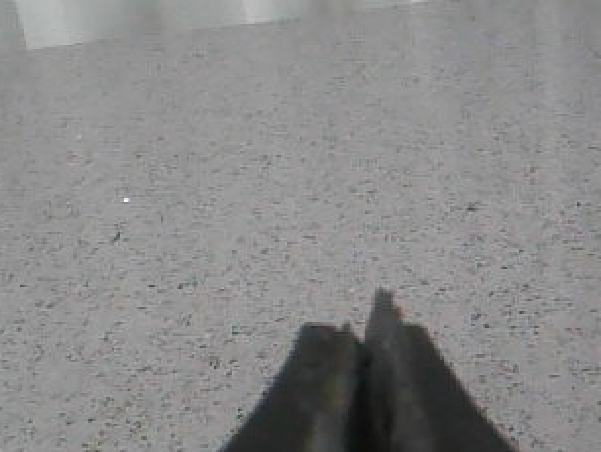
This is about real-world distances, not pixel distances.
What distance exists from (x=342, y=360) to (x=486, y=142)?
445mm

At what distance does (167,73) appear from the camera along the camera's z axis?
0.698 metres

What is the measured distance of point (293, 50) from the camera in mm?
706

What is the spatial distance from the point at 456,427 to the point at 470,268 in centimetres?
34.4

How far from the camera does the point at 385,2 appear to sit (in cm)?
78.0

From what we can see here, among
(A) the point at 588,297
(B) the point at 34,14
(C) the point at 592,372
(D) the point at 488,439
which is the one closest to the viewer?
(D) the point at 488,439

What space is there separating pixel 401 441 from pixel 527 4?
0.690m

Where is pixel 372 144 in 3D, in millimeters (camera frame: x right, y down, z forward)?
(41, -47, 554)

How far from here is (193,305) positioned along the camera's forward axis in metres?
0.437

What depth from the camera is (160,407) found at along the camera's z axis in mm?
380

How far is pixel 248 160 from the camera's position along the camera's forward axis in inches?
21.96

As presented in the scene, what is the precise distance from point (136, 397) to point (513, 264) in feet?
0.564

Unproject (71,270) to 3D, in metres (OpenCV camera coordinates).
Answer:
(-0.110, 0.021, 0.478)

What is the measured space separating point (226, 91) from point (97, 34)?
0.175 m

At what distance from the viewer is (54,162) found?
1.932 ft

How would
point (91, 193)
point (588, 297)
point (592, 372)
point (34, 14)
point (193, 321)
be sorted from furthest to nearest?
point (34, 14) > point (91, 193) > point (193, 321) > point (588, 297) > point (592, 372)

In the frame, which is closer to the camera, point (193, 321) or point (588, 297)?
point (588, 297)

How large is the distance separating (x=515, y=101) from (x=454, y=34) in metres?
0.132

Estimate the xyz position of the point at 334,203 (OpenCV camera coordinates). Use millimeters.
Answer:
(18, -12, 501)

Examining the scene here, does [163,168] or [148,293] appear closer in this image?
[148,293]

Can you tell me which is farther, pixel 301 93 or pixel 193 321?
pixel 301 93

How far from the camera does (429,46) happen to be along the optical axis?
68.0cm

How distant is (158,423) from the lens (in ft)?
1.222
